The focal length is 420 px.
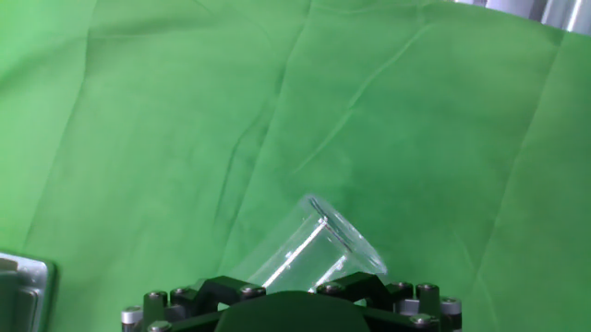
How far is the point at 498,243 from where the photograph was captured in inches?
11.34

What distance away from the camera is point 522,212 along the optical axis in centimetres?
28.6

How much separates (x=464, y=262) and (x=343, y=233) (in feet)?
0.281

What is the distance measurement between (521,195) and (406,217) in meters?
0.077

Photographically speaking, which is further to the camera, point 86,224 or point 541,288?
point 86,224

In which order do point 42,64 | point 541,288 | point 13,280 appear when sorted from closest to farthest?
point 541,288 < point 13,280 < point 42,64

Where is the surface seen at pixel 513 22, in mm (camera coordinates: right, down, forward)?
(151, -98, 295)

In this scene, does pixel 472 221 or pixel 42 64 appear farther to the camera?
pixel 42 64

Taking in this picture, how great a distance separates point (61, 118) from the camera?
374 mm

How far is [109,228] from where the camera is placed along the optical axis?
1.169 ft

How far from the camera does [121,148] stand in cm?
36.0

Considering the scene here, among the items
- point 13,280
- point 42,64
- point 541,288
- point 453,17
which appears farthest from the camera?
point 42,64

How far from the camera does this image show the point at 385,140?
1.018 feet

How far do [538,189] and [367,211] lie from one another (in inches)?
4.55

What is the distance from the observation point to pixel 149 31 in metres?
0.359

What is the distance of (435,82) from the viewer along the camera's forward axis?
305mm

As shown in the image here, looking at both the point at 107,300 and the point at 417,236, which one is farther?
the point at 107,300

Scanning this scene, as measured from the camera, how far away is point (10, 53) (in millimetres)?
391

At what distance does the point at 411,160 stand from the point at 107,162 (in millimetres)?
253

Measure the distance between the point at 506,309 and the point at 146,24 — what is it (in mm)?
356

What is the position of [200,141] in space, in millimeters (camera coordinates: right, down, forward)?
(-80, -17, 344)

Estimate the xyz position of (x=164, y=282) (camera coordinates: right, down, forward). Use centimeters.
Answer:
(-10.9, 9.8, 34.1)

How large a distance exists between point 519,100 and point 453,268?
12.6 centimetres
